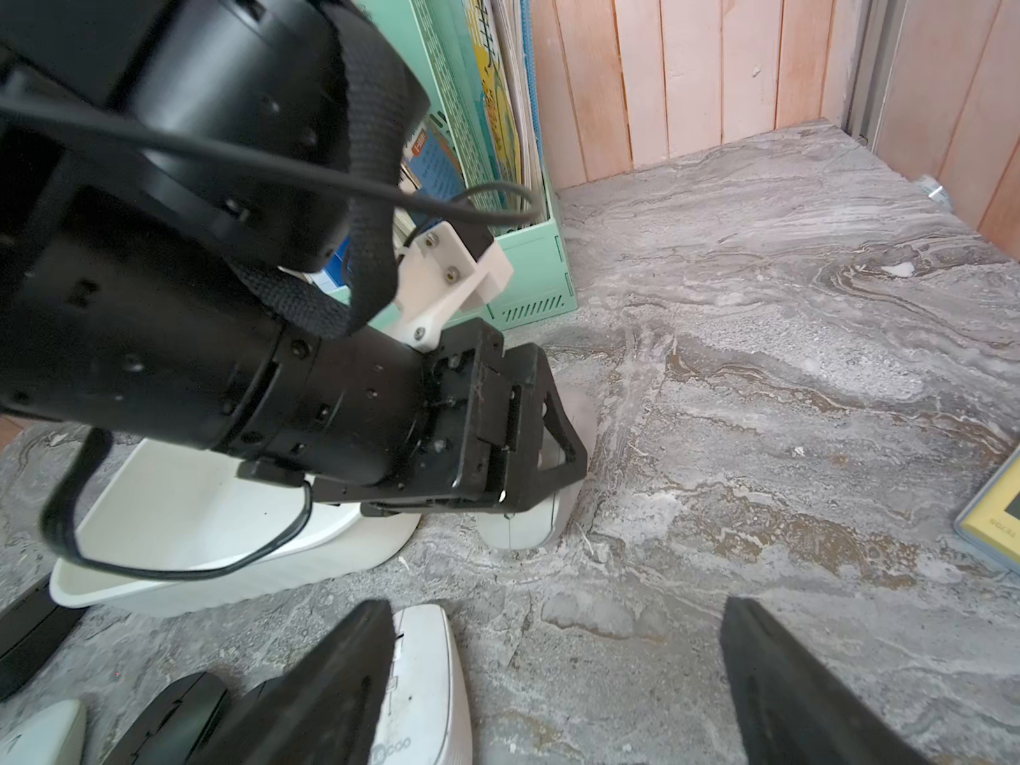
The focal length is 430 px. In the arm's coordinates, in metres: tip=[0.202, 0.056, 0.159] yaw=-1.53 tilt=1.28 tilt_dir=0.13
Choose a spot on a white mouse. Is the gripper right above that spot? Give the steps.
White mouse: pixel (426, 713)
Where the gripper would land: (668, 746)
Offset right in the image ≈ -0.110 m
Offset up in the image ≈ 0.010 m
Image right, in the arm's axes = (cos(yaw), sin(yaw)) = (cos(-1.53), sin(-1.53)) = (0.041, -0.999)
Image up, in the arm's axes = (-sin(yaw), cos(yaw)) = (0.999, 0.041)
Move = offset right · image right + offset up · image up = -0.110 · (0.041, -0.999) + 0.010 · (0.999, 0.041) = (0.005, 0.110) m
Target = tip + move = (0.202, 0.056) + (0.005, 0.110) = (0.207, 0.166) m
Length of the move = √(0.005² + 0.110²) = 0.110 m
Lined up (within 0.02 m)? 0.110 ≥ 0.02, so no
